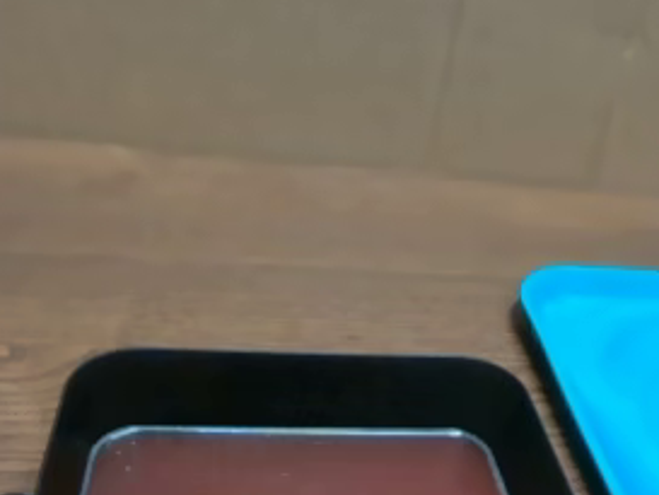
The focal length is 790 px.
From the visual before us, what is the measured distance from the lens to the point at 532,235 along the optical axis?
21.86 inches

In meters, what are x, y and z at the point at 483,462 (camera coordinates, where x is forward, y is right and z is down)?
(0.345, 0.070, 0.097)

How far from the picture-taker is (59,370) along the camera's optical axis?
1.240 feet

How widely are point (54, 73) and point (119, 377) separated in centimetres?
31.9

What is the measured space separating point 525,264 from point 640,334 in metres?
0.09

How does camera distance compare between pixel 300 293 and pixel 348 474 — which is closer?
pixel 348 474

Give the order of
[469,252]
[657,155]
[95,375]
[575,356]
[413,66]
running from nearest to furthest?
[95,375], [575,356], [469,252], [413,66], [657,155]

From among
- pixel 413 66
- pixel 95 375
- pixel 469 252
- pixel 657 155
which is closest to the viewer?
pixel 95 375

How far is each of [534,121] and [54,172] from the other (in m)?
0.36

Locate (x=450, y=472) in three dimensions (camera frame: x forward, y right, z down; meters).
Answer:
(0.338, 0.053, 0.098)

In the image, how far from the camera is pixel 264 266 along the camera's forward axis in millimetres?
477

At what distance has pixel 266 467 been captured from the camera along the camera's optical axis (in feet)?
1.08

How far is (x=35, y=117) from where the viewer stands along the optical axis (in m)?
0.59

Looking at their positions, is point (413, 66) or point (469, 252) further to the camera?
point (413, 66)

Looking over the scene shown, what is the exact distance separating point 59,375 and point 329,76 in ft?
1.02

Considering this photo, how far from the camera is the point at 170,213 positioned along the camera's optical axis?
0.52m

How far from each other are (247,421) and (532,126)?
1.247ft

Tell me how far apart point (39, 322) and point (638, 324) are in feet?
1.10

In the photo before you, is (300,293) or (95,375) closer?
(95,375)

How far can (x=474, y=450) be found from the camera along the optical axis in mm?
351

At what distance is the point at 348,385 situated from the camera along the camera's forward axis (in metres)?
0.35

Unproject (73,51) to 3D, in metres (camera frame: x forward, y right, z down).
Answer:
(0.569, -0.174, -0.135)

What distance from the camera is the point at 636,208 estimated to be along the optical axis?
0.62 metres
